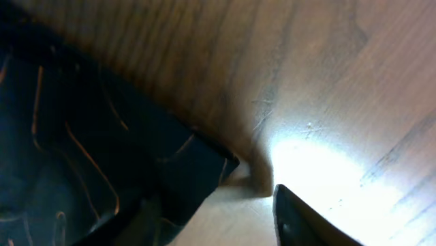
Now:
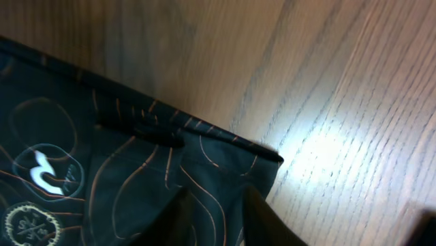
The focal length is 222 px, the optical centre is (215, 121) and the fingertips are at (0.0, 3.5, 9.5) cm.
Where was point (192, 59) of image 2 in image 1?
[345, 80]
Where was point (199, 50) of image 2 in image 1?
[359, 71]
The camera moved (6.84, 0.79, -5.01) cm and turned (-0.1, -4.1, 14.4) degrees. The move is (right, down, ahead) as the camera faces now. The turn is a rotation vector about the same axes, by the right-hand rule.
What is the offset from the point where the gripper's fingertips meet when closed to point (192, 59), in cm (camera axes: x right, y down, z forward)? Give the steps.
Same point in image 1: (345, 80)
Lens distortion: small
Without the rotation = (345, 80) rotated by (0.1, 4.1, -14.4) degrees = (352, 43)
Shift in x = 352 − 192 = 160 px
Pixels from centre = 352 − 215 = 137 px
Depth = (focal length × move right − pixels from centre × move ahead) ÷ shift = (222 × 6.84 − 137 × (-5.01)) ÷ 160 = (1518.48 − (-686.37)) ÷ 160 = 2204.85 ÷ 160 = 13.8 cm
Right of the camera = (x − centre x) × depth ÷ focal length = (192 − 215) × 13.8 ÷ 222 = -1.4 cm
Down from the camera = (y − centre y) × depth ÷ focal length = (59 − 121) × 13.8 ÷ 222 = -3.9 cm
Offset = (right, down, depth) − fingertips = (-1.4, -3.9, 13.8) − (0.0, 3.5, 9.5) = (-1.4, -7.4, 4.3) cm
Would the fingertips close on that exact spot? no
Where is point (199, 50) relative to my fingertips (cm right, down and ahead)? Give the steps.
Same point in image 1: (359, 71)
Lens distortion: small
Without the rotation = (359, 71) rotated by (0.1, 4.1, -14.4) degrees = (364, 30)
Shift in x = 364 − 199 = 165 px
Pixels from centre = 364 − 215 = 149 px
Depth = (focal length × move right − pixels from centre × move ahead) ÷ shift = (222 × 6.84 − 149 × (-5.01)) ÷ 165 = (1518.48 − (-746.49)) ÷ 165 = 2264.97 ÷ 165 = 13.7 cm
Right of the camera = (x − centre x) × depth ÷ focal length = (199 − 215) × 13.7 ÷ 222 = -1.0 cm
Down from the camera = (y − centre y) × depth ÷ focal length = (50 − 121) × 13.7 ÷ 222 = -4.4 cm
Offset = (right, down, depth) − fingertips = (-1.0, -4.4, 13.7) − (0.0, 3.5, 9.5) = (-1.0, -7.9, 4.2) cm
Would the fingertips close on that exact spot? no
